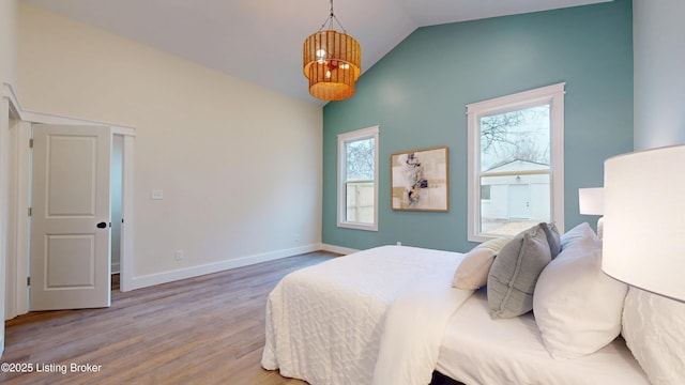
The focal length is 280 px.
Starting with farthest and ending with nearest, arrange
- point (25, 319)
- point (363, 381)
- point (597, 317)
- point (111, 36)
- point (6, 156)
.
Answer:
point (111, 36) > point (25, 319) > point (6, 156) > point (363, 381) > point (597, 317)

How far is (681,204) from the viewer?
553mm

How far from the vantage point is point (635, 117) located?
273 centimetres

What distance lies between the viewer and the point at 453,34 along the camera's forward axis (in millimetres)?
3955

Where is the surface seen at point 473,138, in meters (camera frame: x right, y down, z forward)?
(1.78, -0.73, 3.77)

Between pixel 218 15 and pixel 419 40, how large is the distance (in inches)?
113

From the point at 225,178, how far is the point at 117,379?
2949 millimetres

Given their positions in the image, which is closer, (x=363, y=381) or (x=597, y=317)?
(x=597, y=317)

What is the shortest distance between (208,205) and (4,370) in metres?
2.52

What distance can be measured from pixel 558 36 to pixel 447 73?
1.26 metres

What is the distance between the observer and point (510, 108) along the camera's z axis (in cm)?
352

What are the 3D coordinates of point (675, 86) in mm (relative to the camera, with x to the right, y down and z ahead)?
(2102, -671, 1751)

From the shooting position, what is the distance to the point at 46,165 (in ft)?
9.42

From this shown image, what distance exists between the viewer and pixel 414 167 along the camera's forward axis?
4336 millimetres

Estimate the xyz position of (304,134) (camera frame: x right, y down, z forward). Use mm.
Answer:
(-748, -1148, 5469)

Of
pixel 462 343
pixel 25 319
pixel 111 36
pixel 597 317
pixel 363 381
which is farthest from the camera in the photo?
pixel 111 36

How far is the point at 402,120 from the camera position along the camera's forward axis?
14.8ft

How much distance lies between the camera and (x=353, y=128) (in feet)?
17.1

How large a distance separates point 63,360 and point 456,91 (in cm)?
488

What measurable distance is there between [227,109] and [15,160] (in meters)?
2.37

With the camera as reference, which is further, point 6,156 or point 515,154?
point 515,154

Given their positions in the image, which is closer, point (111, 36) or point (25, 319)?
point (25, 319)

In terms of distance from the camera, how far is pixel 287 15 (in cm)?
365
